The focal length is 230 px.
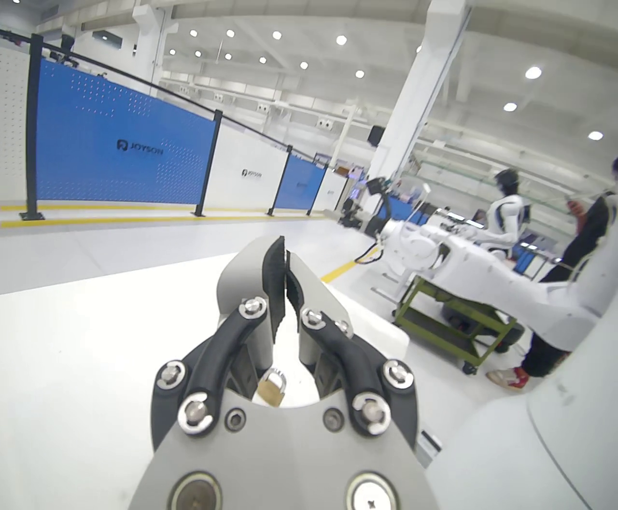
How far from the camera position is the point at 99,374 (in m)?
0.31

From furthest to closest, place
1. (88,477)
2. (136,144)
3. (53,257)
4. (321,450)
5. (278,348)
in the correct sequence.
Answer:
(136,144)
(53,257)
(278,348)
(88,477)
(321,450)

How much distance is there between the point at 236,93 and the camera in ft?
26.82

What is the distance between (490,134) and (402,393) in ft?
30.23

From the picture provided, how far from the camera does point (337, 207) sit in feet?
21.56

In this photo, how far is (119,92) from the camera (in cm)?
171.6

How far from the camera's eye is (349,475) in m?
0.06

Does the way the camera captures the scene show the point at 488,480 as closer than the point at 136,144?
Yes

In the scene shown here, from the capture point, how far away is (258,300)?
0.12 m

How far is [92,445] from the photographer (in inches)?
9.24

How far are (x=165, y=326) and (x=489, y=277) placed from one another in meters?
0.64

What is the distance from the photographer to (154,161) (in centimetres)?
221.3

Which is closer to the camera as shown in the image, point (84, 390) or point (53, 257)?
point (84, 390)

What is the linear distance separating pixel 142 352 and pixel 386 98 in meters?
8.87

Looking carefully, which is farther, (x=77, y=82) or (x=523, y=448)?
(x=77, y=82)

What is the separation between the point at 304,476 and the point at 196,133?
288.9 centimetres

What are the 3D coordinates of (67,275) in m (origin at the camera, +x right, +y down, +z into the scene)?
(-1.398, 0.110, 1.358)

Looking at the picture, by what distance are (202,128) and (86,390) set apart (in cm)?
272.4

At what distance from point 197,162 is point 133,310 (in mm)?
2585

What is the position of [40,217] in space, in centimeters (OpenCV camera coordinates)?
(-201.3, -32.1, 169.4)

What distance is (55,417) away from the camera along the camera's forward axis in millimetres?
242

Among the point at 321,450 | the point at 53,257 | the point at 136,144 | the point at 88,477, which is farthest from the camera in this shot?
the point at 136,144

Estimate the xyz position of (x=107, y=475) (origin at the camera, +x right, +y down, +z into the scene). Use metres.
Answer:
(-0.197, 0.231, 0.217)
